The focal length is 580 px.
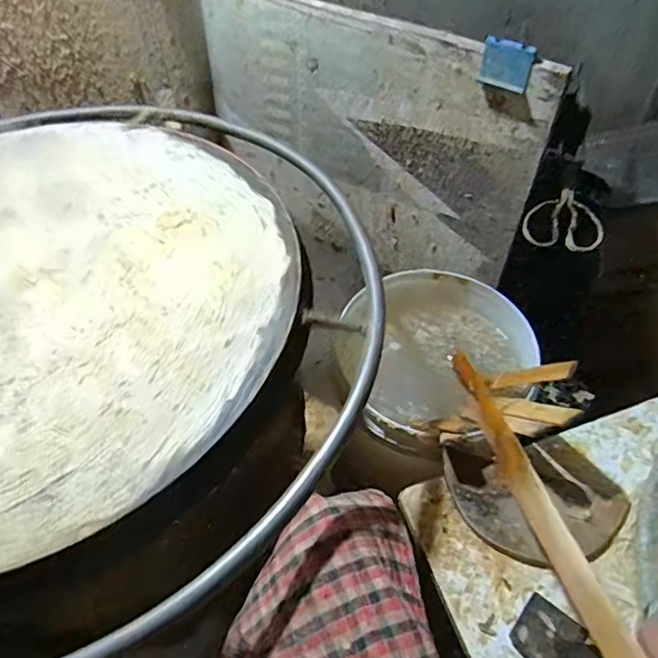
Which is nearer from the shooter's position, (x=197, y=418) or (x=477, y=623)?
(x=197, y=418)

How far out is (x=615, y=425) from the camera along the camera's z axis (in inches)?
28.80

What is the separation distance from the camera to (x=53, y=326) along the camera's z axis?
1.997ft

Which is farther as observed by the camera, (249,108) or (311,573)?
(249,108)

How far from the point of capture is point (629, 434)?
722 mm

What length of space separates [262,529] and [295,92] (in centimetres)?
74.6

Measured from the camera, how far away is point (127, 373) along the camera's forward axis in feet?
1.871

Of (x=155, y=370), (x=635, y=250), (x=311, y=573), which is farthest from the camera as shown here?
(x=635, y=250)

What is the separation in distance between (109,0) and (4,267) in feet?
1.714

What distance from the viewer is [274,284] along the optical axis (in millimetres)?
638

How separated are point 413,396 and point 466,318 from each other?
0.151 meters

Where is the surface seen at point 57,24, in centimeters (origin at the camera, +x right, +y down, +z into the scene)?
(-43.7, -49.1, 93.3)

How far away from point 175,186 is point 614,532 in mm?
670

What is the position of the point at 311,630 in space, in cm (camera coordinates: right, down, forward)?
(-1.5, 25.4, 48.7)

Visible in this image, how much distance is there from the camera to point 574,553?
508 mm

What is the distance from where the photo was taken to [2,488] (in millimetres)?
503

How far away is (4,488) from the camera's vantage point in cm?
50.3

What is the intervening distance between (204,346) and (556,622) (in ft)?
1.506

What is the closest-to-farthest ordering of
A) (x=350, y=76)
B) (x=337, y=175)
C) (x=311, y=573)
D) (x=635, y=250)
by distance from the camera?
1. (x=311, y=573)
2. (x=350, y=76)
3. (x=337, y=175)
4. (x=635, y=250)

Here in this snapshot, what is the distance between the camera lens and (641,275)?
4.206 ft

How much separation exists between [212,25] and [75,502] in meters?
0.808

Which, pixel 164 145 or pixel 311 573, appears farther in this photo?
pixel 164 145

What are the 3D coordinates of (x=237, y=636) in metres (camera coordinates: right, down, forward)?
(-0.083, 0.281, 0.529)
